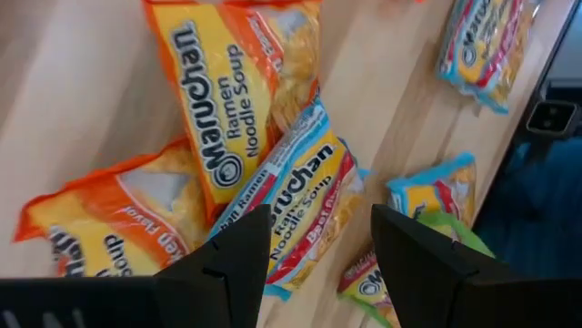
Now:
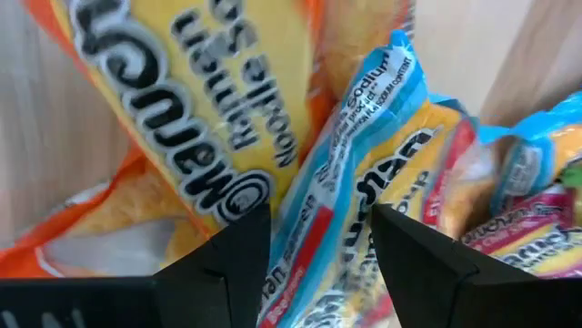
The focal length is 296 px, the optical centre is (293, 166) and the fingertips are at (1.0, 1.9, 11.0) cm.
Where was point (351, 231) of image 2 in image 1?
[283, 194]
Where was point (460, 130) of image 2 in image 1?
[346, 156]
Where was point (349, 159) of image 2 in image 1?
[292, 154]
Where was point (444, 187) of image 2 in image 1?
[336, 191]
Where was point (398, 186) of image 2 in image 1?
[315, 179]
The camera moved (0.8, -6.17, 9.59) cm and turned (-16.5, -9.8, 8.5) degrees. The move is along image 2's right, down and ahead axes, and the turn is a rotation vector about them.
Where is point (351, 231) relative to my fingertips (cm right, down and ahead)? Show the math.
In image 1: (283, 194)
Lens distortion: small
With the camera's turn undone = (283, 194) rotated by (16.5, 9.8, -8.5) degrees = (332, 105)
Parallax in y = 105 - 231 = -126 px
Pixels from centre = 105 - 166 = -61 px
Depth = (focal length · move down - pixels from centre · move ahead) / parallax = (296 · (-6.17) - (-61) · 9.59) / (-126) = (-1826.32 - (-584.99)) / (-126) = -1241.33 / (-126) = 9.9 cm
Right of the camera = (x - centre x) · depth / focal length = (351 - 293) · 9.9 / 296 = 1.9 cm
Down from the camera = (y - centre y) · depth / focal length = (231 - 166) · 9.9 / 296 = 2.2 cm
From the fingertips = (right, down, depth) - fingertips = (1.9, 2.2, 9.9) - (1.0, 1.9, 11.0) = (0.9, 0.3, -1.1) cm
Between the fingers? yes
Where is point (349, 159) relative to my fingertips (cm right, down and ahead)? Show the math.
In image 1: (292, 154)
Lens distortion: small
With the camera's turn undone = (292, 154) rotated by (16.5, 9.8, -8.5) degrees = (336, 61)
Parallax in y = 61 - 159 = -98 px
Pixels from centre = 61 - 166 = -105 px
Depth = (focal length · move down - pixels from centre · move ahead) / parallax = (296 · (-6.17) - (-105) · 9.59) / (-98) = (-1826.32 - (-1006.95)) / (-98) = -819.37 / (-98) = 8.4 cm
Right of the camera = (x - centre x) · depth / focal length = (349 - 293) · 8.4 / 296 = 1.6 cm
Down from the camera = (y - centre y) · depth / focal length = (159 - 166) · 8.4 / 296 = -0.2 cm
From the fingertips = (right, down, depth) - fingertips = (1.6, -0.2, 8.4) - (1.0, 1.9, 11.0) = (0.6, -2.1, -2.6) cm
Between the fingers? no
